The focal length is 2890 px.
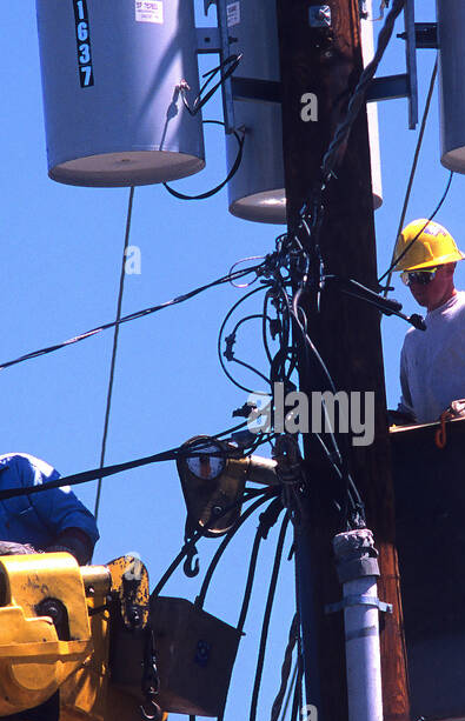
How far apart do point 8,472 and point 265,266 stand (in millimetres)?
1488

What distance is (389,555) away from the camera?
10.8 metres

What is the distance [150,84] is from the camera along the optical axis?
1119cm

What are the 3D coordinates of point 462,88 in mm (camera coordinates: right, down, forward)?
(899, -1065, 11340)

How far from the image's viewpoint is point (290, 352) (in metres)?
11.0

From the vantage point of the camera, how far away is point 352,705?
1050 centimetres

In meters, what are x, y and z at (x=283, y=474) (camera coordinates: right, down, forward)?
(0.19, 0.43, 10.88)

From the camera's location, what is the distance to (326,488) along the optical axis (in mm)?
10843

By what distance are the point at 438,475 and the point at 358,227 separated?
1015 mm

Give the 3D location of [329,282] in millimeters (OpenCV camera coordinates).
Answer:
(366, -294, 10958)

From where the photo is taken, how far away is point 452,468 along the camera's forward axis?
1117cm

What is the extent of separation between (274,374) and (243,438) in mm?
272

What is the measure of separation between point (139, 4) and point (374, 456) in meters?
1.99

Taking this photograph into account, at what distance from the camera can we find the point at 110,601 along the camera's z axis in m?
10.9

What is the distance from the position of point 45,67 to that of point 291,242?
4.11ft

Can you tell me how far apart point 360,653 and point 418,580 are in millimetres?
794

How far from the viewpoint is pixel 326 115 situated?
1115cm

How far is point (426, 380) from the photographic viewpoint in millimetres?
11691
